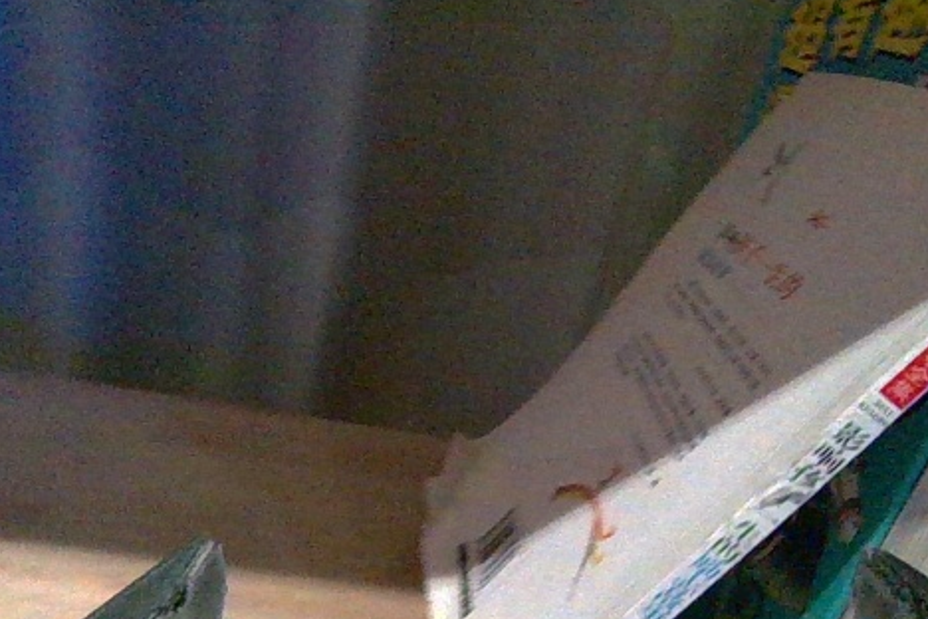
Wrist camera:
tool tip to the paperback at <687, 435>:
11.3 cm
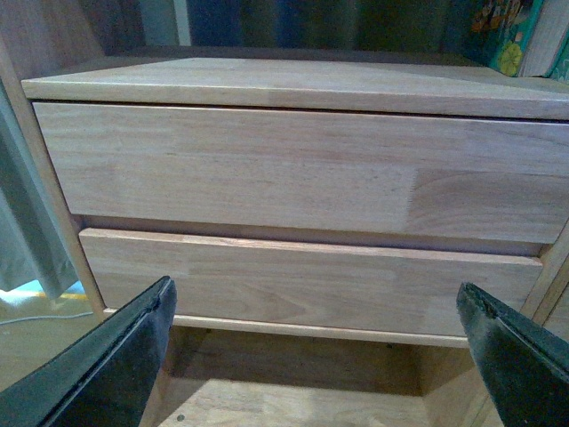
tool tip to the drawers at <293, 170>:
27.0 cm
